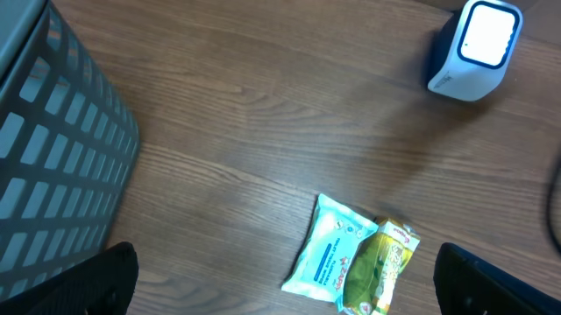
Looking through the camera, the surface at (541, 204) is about 0.44 meters away.
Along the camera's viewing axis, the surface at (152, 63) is 0.43 meters out.
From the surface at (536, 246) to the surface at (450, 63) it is 0.30 meters.
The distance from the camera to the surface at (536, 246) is 0.42 meters.
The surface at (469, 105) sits 0.46 meters from the camera.
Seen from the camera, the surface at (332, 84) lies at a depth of 0.45 meters.
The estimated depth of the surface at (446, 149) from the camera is 0.44 meters.
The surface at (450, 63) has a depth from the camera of 0.41 meters.
